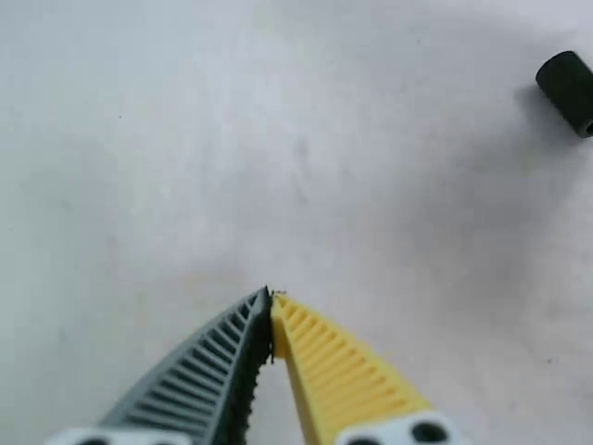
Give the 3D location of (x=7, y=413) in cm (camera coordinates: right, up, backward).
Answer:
(-11.0, -7.1, -15.7)

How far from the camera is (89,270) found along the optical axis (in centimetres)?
17.5

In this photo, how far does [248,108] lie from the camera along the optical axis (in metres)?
0.20

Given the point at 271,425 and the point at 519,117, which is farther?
the point at 519,117

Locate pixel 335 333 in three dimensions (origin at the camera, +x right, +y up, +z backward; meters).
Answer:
(0.010, -0.029, -0.111)

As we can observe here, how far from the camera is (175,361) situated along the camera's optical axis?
96mm

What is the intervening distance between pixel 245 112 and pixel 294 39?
49 millimetres

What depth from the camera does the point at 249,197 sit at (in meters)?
0.18

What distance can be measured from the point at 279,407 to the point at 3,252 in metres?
0.14

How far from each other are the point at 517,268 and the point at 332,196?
0.08m

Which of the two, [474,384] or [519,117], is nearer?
[474,384]

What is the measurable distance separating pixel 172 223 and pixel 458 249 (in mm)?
119

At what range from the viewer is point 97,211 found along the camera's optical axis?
0.606 feet

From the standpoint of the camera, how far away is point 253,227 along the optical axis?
17.7 cm

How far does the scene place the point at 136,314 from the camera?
16.7 cm

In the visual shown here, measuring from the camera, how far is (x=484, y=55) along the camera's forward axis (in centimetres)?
19.9

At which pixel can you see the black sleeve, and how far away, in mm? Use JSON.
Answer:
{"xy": [566, 81], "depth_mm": 175}
